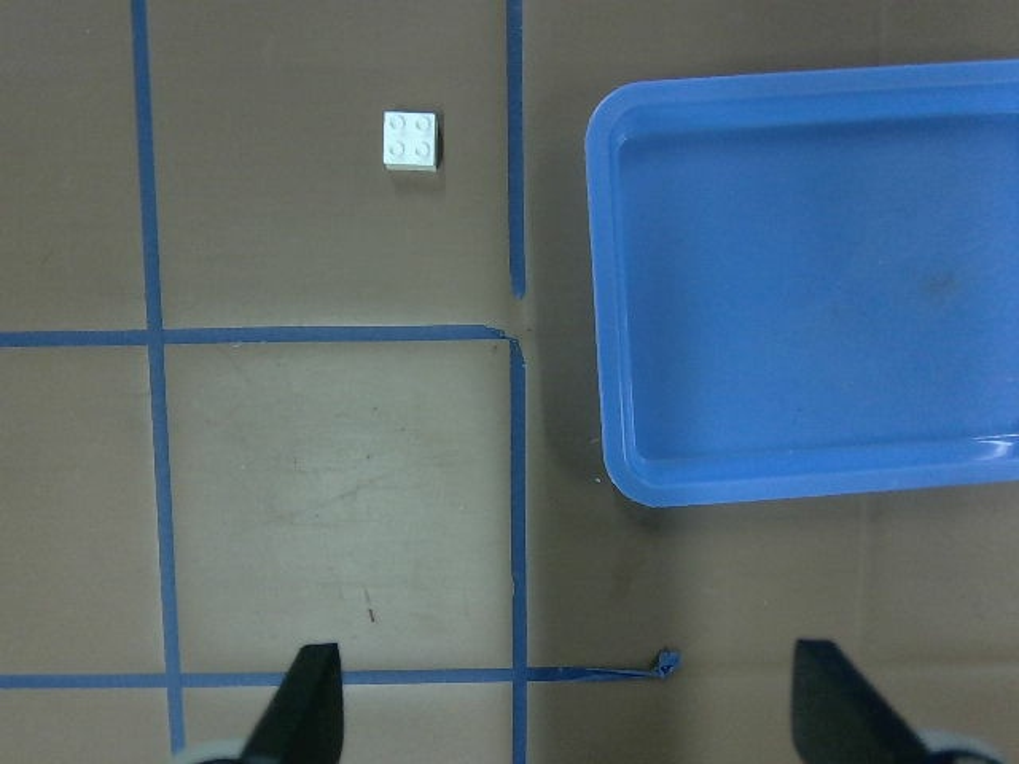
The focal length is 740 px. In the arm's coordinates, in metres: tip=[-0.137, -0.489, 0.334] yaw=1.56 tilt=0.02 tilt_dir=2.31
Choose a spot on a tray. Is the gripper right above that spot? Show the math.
Tray: at (804, 231)
Spot straight below the gripper: (526, 421)
Error right in the image ~ 0.186 m
Error up in the image ~ 0.126 m
Image right, in the arm's axes = (cos(yaw), sin(yaw)) = (cos(1.56), sin(1.56)) = (0.011, 1.000)
Image up, in the arm's axes = (-sin(yaw), cos(yaw)) = (-1.000, 0.011)
Move = error right * image right + error up * image up = 0.186 * (0.011, 1.000) + 0.126 * (-1.000, 0.011) = (-0.124, 0.187) m
New position = tip + move = (-0.137, -0.489) + (-0.124, 0.187) = (-0.261, -0.302) m
Length of the move = sqrt((-0.124)**2 + 0.187**2) = 0.224 m
Lined up (within 0.02 m)? 0.224 >= 0.02, so no
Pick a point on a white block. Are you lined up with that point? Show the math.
White block: at (408, 131)
Spot straight below the gripper: (526, 421)
Error right in the image ~ -0.074 m
Error up in the image ~ 0.192 m
Image right, in the arm's axes = (cos(yaw), sin(yaw)) = (cos(1.56), sin(1.56)) = (0.011, 1.000)
Image up, in the arm's axes = (-sin(yaw), cos(yaw)) = (-1.000, 0.011)
Move = error right * image right + error up * image up = -0.074 * (0.011, 1.000) + 0.192 * (-1.000, 0.011) = (-0.193, -0.072) m
New position = tip + move = (-0.137, -0.489) + (-0.193, -0.072) = (-0.330, -0.561) m
Length of the move = sqrt((-0.193)**2 + (-0.072)**2) = 0.206 m
Lined up (within 0.02 m)? 0.206 >= 0.02, so no
